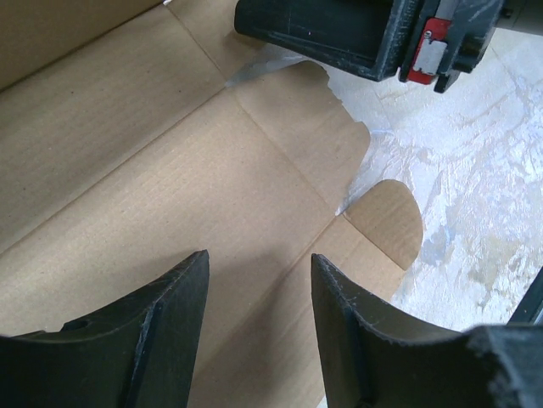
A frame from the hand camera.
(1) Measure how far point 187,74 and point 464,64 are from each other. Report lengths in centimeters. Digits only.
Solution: 12.1
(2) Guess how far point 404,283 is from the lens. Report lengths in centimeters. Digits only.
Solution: 19.7
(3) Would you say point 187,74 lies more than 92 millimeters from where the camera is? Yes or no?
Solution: Yes
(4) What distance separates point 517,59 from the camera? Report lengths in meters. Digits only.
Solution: 0.278
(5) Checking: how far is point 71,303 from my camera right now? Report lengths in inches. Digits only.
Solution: 5.1
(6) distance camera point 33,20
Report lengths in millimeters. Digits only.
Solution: 116
